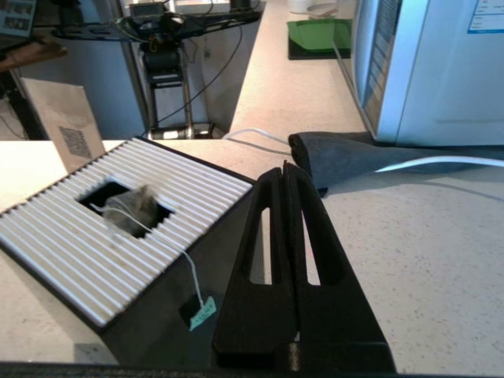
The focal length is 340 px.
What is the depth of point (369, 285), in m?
0.34
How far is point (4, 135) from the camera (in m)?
2.19
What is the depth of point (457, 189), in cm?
43.9
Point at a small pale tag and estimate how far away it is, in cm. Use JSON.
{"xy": [208, 310], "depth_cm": 23.7}
